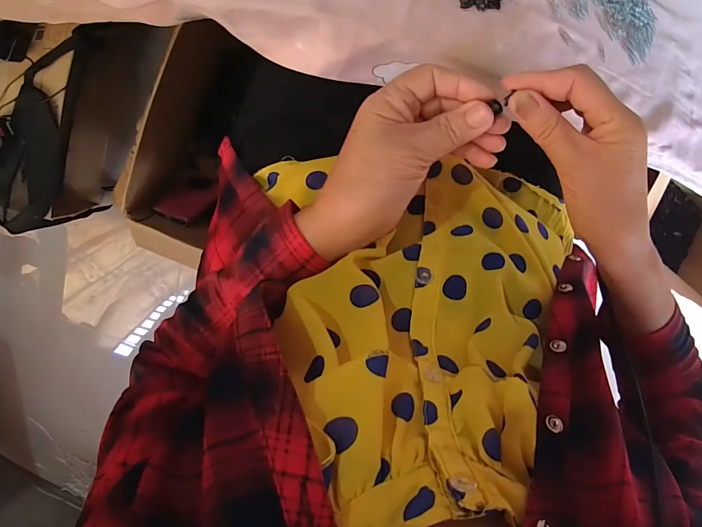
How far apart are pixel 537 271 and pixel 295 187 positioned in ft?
0.73

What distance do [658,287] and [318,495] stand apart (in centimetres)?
25.0

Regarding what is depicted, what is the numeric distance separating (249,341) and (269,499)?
91 mm

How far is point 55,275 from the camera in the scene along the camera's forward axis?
56.51 inches

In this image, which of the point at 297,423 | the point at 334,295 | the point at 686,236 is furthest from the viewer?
the point at 686,236

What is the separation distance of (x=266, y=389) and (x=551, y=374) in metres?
0.18

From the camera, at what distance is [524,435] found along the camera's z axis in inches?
7.86

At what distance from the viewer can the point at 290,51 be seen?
1.150 ft

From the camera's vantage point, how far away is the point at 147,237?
66.4cm

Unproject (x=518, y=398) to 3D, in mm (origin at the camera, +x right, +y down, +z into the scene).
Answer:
(94, 77, 215)

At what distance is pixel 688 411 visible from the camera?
0.25 m

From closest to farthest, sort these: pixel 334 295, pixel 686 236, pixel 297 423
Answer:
pixel 297 423 → pixel 334 295 → pixel 686 236

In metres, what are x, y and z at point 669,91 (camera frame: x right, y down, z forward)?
(0.303, -0.173, 0.294)

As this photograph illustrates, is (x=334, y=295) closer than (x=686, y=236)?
Yes

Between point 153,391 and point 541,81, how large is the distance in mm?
322

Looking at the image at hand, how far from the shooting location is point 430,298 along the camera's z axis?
0.956 feet

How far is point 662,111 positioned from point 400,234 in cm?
28.4

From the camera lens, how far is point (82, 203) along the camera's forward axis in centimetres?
81.0

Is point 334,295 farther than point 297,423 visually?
Yes

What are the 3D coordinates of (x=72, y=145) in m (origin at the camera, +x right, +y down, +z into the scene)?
(-0.641, -0.267, 0.771)

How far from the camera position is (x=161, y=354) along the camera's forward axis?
0.969ft

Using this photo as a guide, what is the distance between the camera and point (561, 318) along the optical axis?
296 millimetres
